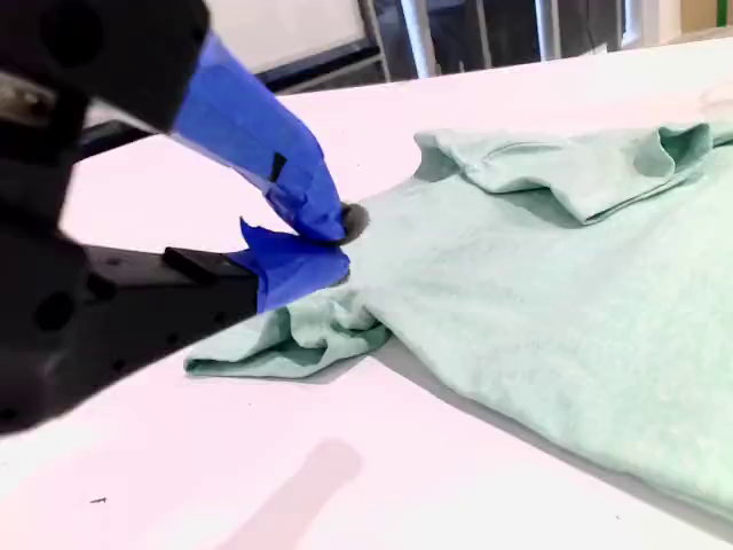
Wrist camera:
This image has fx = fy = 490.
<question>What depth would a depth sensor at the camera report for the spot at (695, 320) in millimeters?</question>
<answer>138 millimeters</answer>
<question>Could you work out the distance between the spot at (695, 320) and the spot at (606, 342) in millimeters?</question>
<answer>26 millimeters</answer>
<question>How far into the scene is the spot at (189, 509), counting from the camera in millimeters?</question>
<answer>127 millimeters</answer>
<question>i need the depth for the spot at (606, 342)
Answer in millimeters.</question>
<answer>136 millimeters</answer>
